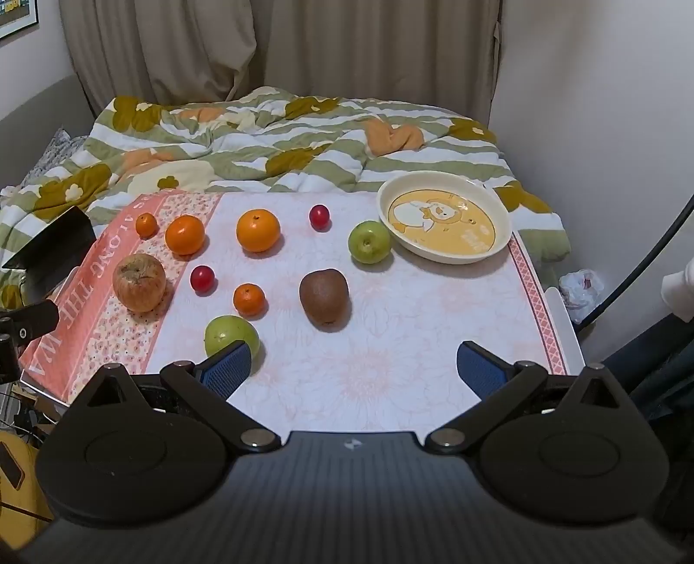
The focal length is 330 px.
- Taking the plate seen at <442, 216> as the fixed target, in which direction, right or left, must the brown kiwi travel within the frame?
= right
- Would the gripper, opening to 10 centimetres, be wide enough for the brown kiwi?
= Yes.
